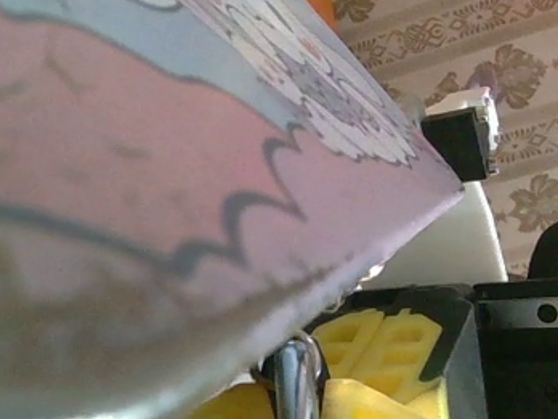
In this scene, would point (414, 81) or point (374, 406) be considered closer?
point (374, 406)

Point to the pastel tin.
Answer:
(15,130)

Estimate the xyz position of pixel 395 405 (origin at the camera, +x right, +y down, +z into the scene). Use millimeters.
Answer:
(16, 26, 85)

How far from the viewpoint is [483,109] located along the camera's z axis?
19.9 cm

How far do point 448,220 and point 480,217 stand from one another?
0.011 metres

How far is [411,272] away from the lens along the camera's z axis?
0.711 feet

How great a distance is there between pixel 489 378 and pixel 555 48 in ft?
1.745

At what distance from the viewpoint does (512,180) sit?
66.1 centimetres

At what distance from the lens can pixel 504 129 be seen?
656 mm

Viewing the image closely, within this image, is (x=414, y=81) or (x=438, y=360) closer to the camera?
(x=438, y=360)

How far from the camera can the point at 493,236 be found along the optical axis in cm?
20.9

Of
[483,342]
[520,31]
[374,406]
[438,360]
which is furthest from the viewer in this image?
[520,31]

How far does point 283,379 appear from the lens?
0.249 ft

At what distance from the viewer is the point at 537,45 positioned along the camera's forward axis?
632 mm

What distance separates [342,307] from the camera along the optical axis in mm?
207

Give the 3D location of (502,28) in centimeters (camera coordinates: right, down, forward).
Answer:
(23.4, -18.9, 64.1)

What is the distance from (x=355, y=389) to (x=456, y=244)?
13.0 cm

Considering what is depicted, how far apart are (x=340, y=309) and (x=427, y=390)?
0.065 meters
